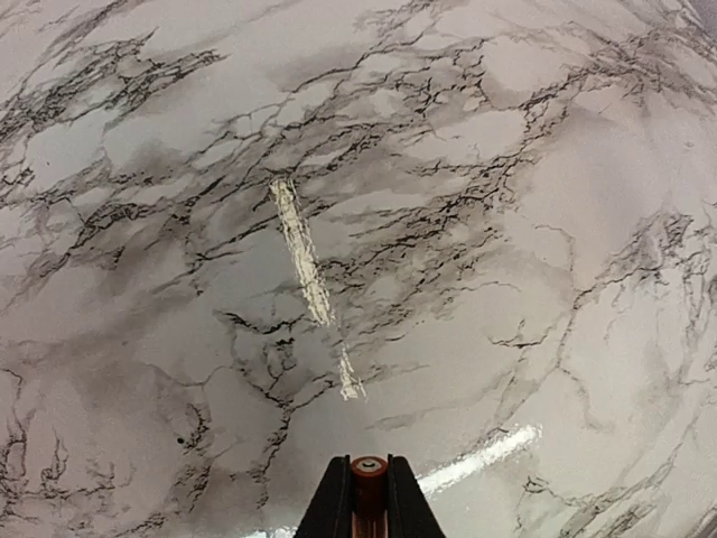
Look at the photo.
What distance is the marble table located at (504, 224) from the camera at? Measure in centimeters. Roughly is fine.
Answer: Somewhere near 17 centimeters.
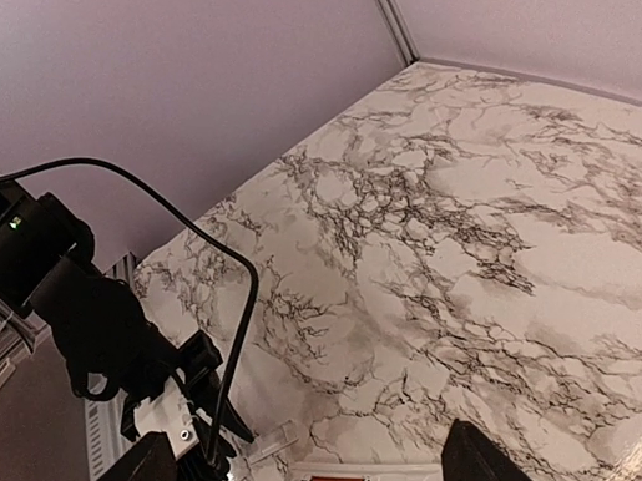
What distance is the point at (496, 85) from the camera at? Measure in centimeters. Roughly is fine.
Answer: Somewhere near 62 centimeters.
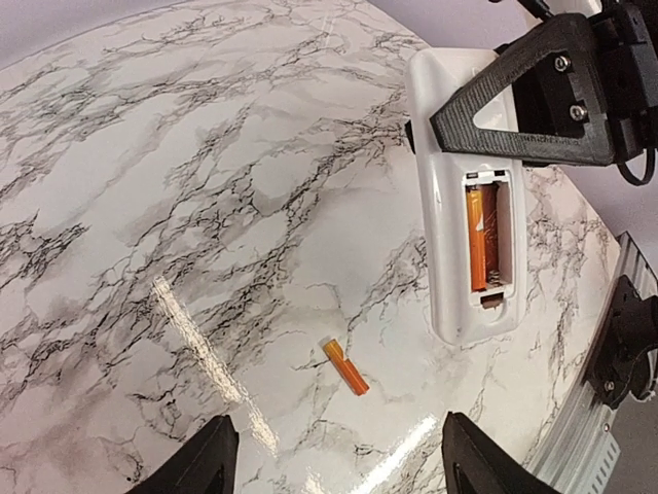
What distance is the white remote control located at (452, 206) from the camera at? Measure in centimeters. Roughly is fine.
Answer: Somewhere near 13 centimeters.
